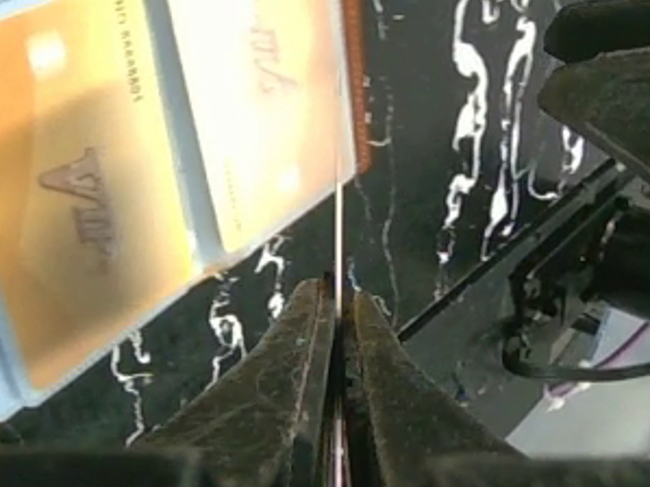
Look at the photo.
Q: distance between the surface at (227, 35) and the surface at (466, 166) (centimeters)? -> 16.8 centimetres.
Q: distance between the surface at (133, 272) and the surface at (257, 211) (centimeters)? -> 4.5 centimetres.
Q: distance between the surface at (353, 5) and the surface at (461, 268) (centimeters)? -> 16.0 centimetres.
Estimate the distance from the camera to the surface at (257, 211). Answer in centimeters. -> 24.6 centimetres.
